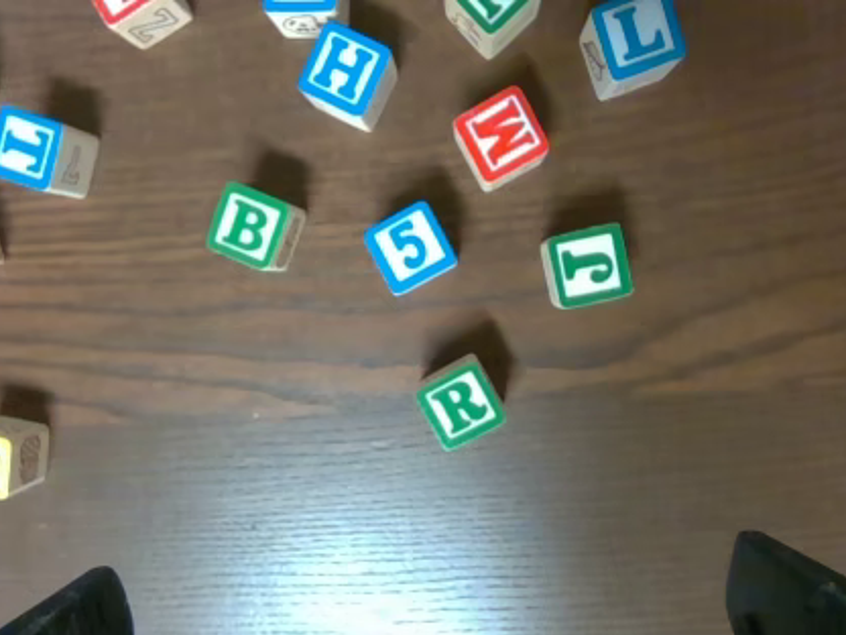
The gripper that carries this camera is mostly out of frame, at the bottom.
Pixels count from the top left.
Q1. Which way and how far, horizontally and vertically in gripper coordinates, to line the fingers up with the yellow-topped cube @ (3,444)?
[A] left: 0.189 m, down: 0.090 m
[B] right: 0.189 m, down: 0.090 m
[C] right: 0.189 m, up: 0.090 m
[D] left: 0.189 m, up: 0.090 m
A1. A

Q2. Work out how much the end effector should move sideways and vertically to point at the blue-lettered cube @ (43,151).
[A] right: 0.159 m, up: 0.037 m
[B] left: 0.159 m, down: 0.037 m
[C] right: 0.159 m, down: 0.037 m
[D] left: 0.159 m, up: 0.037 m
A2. D

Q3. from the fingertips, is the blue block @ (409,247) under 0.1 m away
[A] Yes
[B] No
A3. B

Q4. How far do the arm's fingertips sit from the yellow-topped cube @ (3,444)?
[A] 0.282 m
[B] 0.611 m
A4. A

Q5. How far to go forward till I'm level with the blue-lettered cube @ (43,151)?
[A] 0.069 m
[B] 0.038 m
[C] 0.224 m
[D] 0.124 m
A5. C

